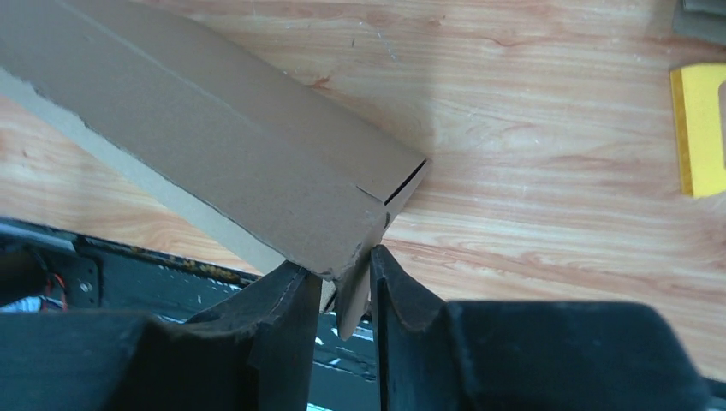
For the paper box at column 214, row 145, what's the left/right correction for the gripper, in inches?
2.3in to the left.

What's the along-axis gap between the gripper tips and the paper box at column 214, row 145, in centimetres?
4.1cm.

